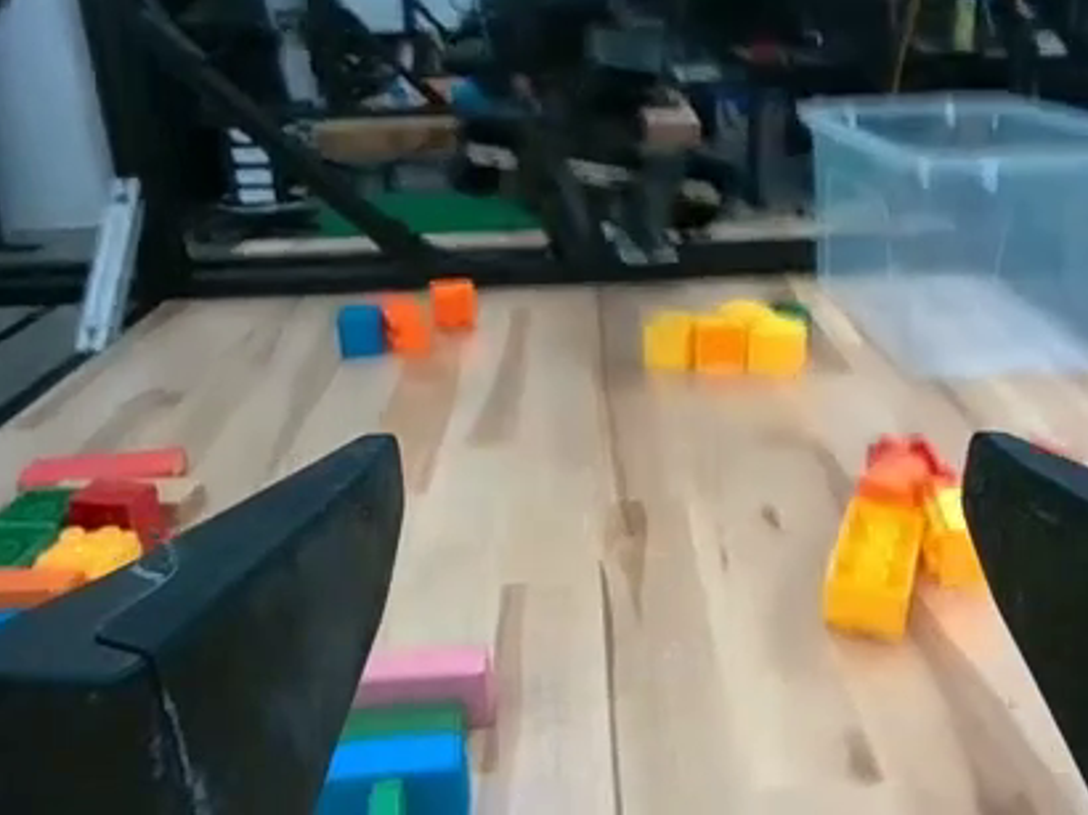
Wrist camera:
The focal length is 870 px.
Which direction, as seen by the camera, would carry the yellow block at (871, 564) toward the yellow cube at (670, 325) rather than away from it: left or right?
left
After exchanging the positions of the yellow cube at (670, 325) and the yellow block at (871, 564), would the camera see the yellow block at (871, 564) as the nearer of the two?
no
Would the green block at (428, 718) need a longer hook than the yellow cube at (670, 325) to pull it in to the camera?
no
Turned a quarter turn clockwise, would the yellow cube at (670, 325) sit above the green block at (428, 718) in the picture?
no
